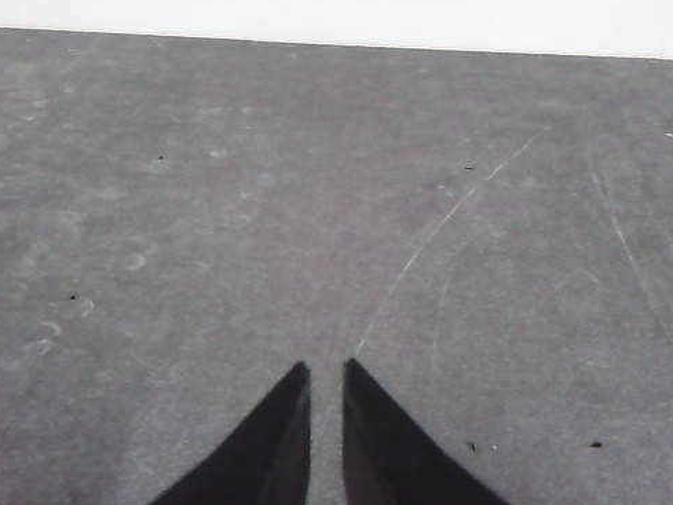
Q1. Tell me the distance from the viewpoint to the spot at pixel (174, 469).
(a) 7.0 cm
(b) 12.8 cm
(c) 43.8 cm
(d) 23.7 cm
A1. d

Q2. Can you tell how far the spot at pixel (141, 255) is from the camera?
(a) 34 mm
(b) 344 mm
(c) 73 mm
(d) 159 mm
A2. b

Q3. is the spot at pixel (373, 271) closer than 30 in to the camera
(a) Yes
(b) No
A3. a

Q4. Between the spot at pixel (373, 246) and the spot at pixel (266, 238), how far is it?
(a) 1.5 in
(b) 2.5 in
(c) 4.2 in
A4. b

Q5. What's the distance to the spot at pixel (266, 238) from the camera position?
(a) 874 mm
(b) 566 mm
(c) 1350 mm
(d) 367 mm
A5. d

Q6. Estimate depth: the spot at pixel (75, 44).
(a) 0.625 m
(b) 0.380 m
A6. a

